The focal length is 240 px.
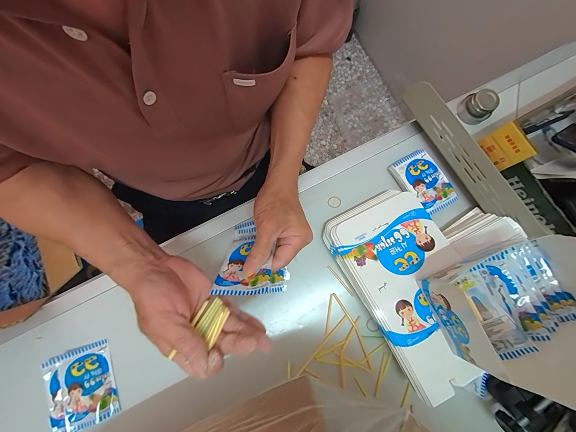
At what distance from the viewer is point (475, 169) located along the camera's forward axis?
368mm

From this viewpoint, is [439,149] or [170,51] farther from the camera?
[439,149]

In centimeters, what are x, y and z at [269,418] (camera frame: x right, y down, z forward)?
(-1.8, 19.1, 23.0)

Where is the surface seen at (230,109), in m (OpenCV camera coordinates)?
(-0.062, -0.113, 0.260)

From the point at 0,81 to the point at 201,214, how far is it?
0.333 meters

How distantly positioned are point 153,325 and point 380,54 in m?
1.366

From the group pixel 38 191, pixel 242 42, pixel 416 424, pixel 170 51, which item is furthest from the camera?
pixel 38 191

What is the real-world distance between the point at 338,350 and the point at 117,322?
77.8 cm

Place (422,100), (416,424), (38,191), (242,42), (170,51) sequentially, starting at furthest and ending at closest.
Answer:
1. (422,100)
2. (38,191)
3. (416,424)
4. (242,42)
5. (170,51)

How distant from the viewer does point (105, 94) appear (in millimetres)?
180

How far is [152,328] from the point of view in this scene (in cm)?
22.6

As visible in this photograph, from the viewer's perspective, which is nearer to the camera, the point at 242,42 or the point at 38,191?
the point at 242,42

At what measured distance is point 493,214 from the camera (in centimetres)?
37.0

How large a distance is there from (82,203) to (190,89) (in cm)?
20.0

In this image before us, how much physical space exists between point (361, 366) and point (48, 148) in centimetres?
46.4

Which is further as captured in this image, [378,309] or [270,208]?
[378,309]

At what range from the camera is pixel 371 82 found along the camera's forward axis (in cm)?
116.8

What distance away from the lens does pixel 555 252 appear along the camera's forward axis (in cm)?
28.4

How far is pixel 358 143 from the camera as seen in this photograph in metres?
1.145

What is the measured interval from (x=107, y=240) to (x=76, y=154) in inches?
3.66

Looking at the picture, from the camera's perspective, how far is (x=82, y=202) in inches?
11.34

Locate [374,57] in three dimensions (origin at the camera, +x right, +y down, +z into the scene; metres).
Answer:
(0.416, -0.763, 1.173)

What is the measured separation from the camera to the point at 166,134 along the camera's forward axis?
24.1cm
